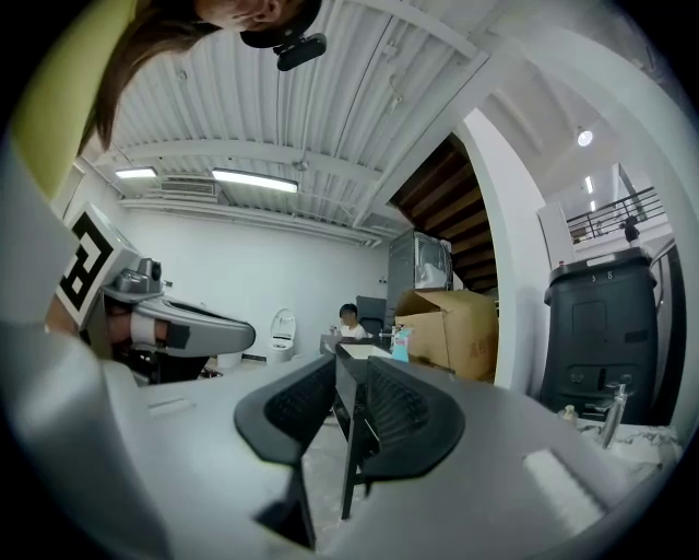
(1) Compare pixel <419, 177> with pixel <279, 281>: which one is closer to the camera?
Solution: pixel <419, 177>
(2) Please report the distance between the lens and pixel <340, 294>.
Solution: about 314 cm
(3) Could you estimate how far pixel <338, 419> is from the camera?
Solution: about 85 cm
(4) Pixel <273, 296> is how far from the camera?
Solution: about 274 cm
(5) At what distance from the camera does pixel <319, 149> appear?
Solution: about 165 cm
